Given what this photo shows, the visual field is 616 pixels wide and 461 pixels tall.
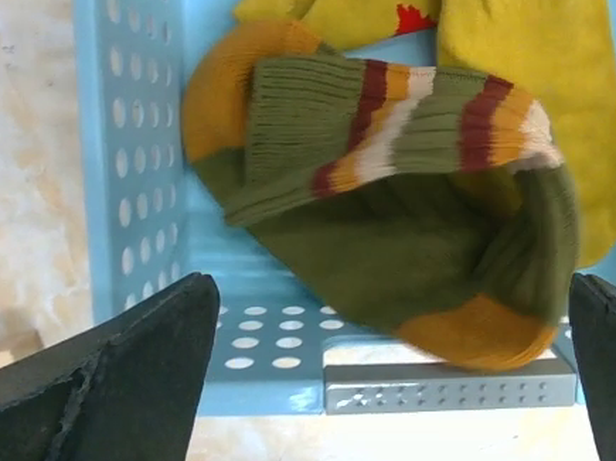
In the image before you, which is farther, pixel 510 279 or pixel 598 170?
pixel 598 170

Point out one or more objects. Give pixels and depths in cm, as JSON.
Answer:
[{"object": "mustard yellow socks", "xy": [520, 2], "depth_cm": 21.5}, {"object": "blue basket", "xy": [115, 86], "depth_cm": 18.4}]

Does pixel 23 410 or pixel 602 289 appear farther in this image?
pixel 602 289

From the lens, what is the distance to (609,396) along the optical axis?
0.115 metres

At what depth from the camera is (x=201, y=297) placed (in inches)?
5.61

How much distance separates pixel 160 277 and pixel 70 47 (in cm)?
10.2

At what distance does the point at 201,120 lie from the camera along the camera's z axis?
23.9 centimetres

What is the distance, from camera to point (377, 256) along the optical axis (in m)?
0.244

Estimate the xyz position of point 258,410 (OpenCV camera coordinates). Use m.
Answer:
(-0.014, 0.053, 0.186)

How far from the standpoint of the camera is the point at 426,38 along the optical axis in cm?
24.2

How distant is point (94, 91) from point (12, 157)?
4.21 inches

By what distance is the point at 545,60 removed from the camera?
0.229m

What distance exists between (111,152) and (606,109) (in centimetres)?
18.9

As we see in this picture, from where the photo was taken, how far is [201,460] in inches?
11.06

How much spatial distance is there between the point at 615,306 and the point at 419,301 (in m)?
0.118

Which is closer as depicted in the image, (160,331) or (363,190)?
(160,331)

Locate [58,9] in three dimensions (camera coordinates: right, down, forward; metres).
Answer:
(-0.096, -0.087, 0.251)

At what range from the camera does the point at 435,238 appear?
0.243 metres
